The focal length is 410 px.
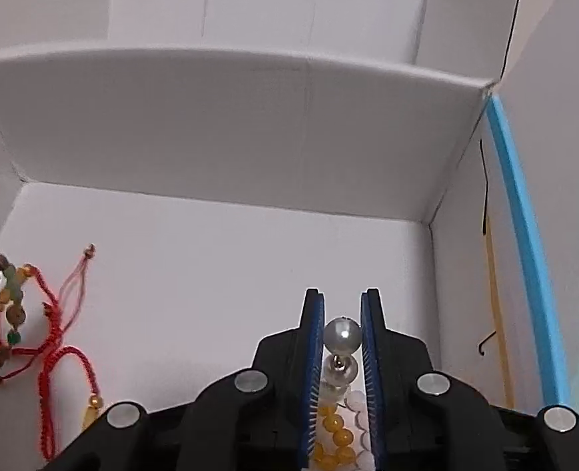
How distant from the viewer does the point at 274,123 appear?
216 mm

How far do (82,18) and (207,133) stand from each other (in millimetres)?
247

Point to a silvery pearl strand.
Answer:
[342,349]

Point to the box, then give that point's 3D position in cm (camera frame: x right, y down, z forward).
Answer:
(229,115), at (-3.4, -6.4, 21.6)

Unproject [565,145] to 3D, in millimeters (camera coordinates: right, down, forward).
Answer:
(266, -85, 326)

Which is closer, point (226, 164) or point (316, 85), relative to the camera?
point (316, 85)

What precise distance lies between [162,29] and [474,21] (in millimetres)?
319

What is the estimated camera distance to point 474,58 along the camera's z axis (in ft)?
0.681

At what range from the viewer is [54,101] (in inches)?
8.54

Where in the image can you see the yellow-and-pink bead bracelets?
[329, 462]

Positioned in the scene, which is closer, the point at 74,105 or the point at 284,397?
the point at 284,397

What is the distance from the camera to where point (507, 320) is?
0.465 feet

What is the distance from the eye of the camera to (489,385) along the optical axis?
15.1cm

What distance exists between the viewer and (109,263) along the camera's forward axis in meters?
0.256

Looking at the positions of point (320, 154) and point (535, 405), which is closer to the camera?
point (535, 405)

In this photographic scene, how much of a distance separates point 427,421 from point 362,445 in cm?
14.7

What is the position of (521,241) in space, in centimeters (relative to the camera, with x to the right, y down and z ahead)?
(8.7, 0.3, 13.7)

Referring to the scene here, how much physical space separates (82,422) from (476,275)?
0.228 m

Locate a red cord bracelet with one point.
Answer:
[46, 386]

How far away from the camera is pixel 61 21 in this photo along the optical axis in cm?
29.8

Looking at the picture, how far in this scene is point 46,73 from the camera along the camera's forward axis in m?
0.199
